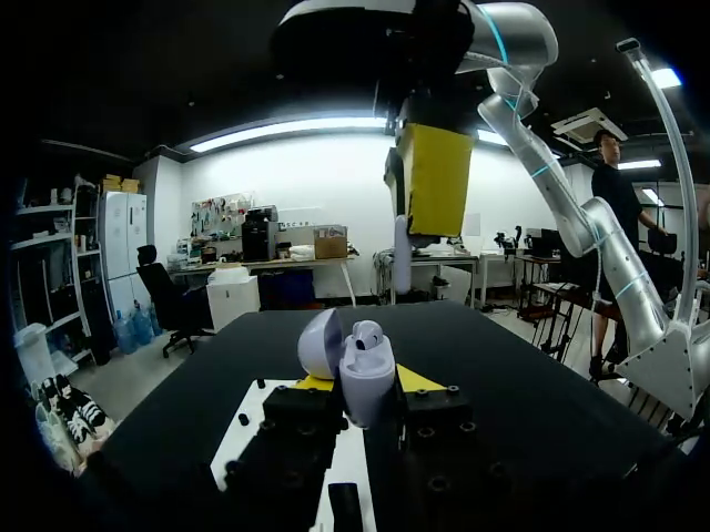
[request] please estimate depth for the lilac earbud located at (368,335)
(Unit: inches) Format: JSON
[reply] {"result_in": 4}
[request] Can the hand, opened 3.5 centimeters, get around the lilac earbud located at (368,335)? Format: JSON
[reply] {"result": true}
